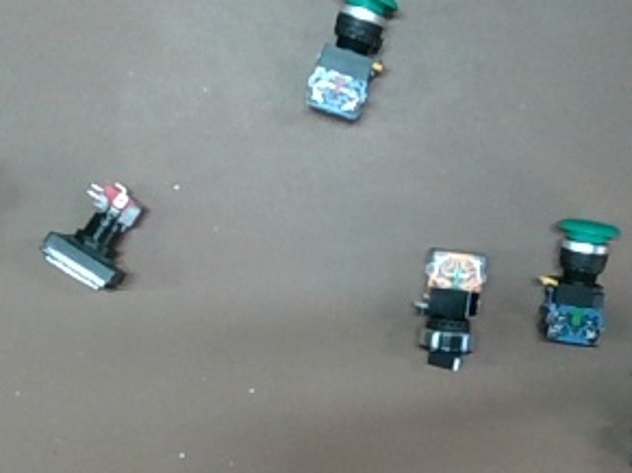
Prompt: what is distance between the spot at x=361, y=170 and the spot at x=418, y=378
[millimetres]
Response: 144 mm.

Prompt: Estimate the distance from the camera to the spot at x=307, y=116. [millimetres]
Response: 553 mm.

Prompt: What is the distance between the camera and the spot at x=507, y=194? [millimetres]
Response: 550 mm.

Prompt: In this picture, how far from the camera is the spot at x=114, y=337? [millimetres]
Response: 569 mm.

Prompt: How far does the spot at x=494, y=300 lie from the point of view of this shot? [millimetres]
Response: 554 mm.

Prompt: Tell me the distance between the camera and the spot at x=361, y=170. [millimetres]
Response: 554 mm.

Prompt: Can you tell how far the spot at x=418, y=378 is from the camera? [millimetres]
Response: 560 mm.

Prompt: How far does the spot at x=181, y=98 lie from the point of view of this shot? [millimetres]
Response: 557 mm.

